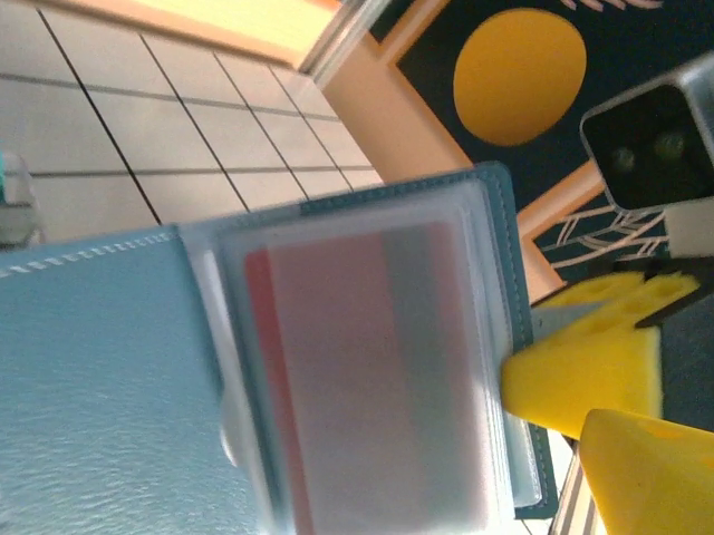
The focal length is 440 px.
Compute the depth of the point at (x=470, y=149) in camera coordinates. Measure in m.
0.66
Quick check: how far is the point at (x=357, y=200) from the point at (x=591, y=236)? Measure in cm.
58
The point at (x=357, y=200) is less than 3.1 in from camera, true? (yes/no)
No
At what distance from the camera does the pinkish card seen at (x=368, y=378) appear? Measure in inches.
5
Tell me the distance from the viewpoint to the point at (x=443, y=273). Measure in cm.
11
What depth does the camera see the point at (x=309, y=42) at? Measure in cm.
73
